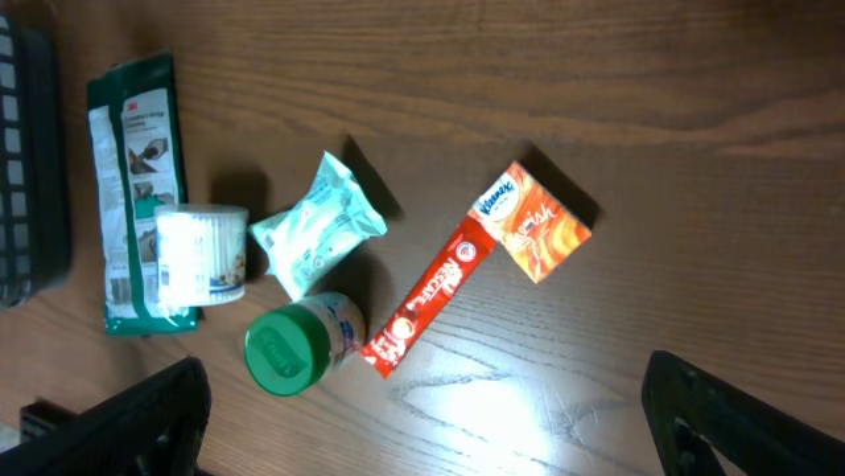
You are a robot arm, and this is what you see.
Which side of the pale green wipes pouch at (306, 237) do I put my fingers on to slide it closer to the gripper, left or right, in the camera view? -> Left
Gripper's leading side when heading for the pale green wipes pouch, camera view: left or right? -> Left
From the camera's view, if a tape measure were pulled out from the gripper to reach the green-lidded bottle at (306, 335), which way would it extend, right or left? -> Left
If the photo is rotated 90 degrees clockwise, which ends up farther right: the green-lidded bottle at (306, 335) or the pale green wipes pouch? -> The pale green wipes pouch
